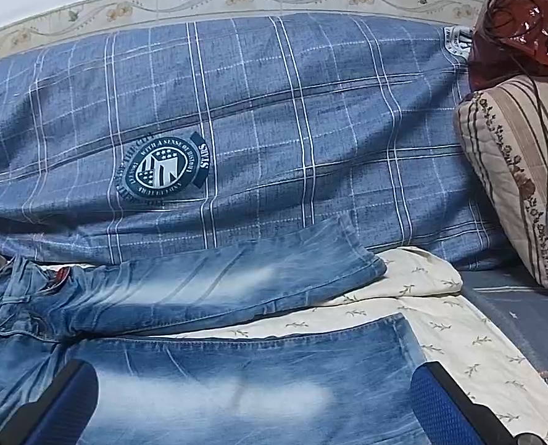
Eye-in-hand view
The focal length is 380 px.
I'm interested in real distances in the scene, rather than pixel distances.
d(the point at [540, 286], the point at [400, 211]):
27.7 centimeters
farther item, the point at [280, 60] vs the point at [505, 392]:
the point at [280, 60]
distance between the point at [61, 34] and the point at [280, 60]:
62.8 centimeters
